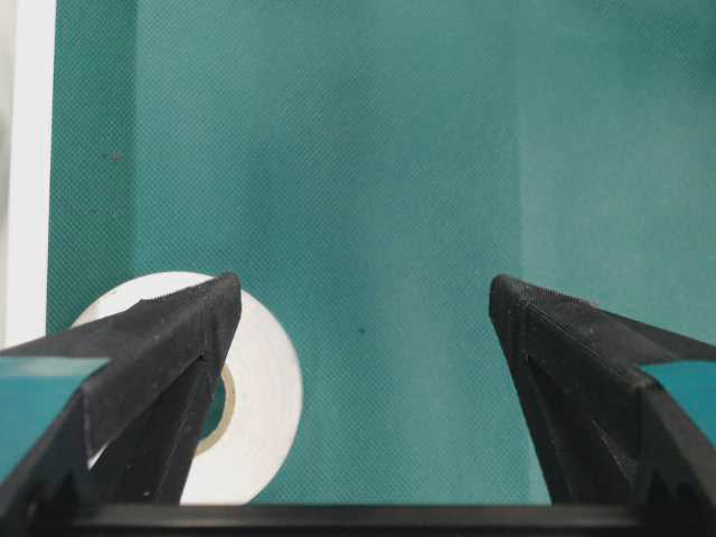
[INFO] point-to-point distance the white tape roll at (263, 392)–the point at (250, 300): 0.029 m.
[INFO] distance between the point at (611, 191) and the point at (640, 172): 0.013 m.
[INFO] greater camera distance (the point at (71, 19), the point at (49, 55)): The point at (71, 19).
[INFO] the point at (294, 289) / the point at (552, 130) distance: 0.106 m.
